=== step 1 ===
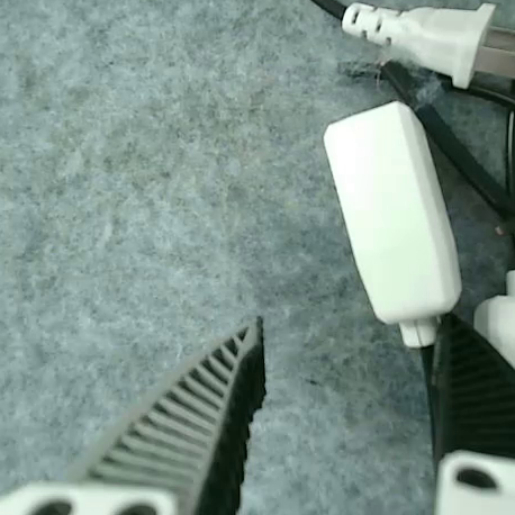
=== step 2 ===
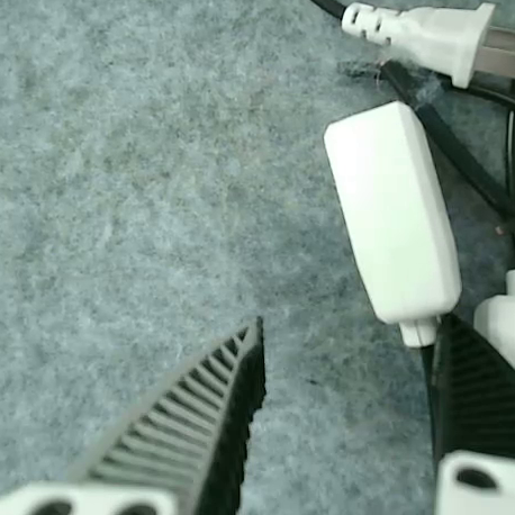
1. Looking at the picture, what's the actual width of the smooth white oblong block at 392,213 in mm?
Roughly 24 mm
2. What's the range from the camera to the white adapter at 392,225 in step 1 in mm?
Roughly 116 mm
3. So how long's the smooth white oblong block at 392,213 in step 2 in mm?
Roughly 59 mm
